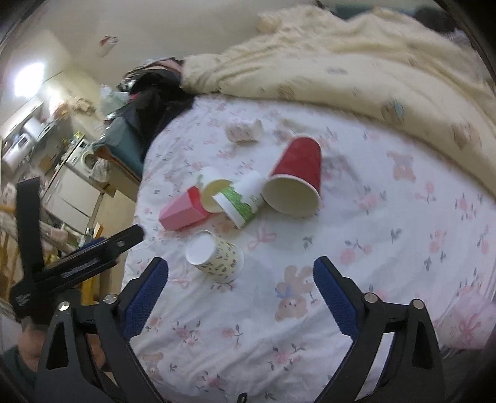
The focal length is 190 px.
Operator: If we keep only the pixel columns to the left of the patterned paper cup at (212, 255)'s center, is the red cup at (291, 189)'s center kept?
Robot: No.
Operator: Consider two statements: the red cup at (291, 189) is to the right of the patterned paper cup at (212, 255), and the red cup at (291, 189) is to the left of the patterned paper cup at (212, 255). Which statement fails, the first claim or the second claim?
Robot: The second claim.
